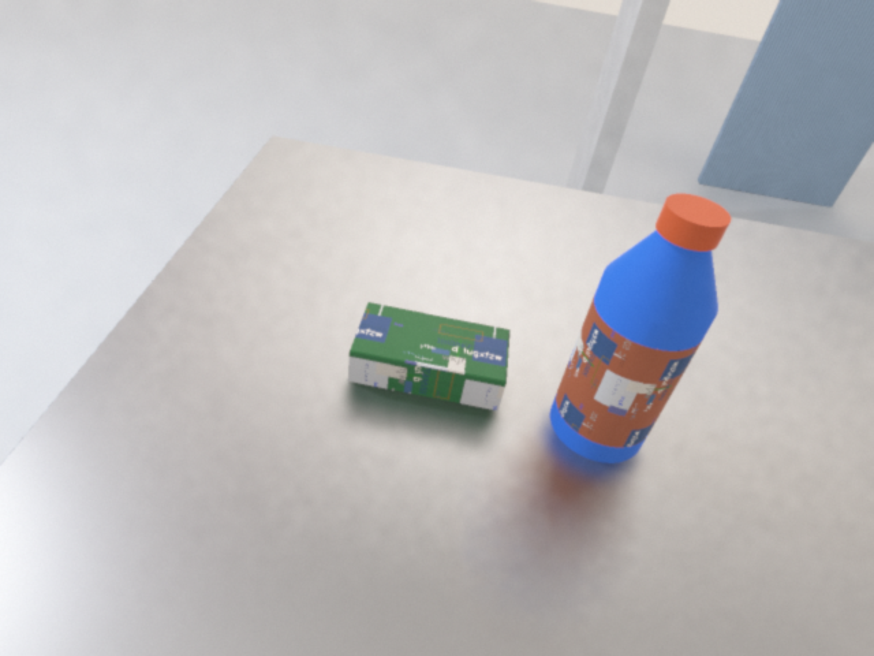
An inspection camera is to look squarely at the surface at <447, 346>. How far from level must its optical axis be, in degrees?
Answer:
90
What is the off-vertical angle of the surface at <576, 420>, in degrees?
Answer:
0
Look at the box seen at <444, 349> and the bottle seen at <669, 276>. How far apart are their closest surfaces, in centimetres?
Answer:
3.3
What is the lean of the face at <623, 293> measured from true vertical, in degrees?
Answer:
28
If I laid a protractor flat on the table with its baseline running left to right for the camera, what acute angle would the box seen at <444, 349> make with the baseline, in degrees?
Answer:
8
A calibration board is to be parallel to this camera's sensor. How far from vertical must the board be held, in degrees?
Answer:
40
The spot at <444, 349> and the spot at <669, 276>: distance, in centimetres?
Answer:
14.2
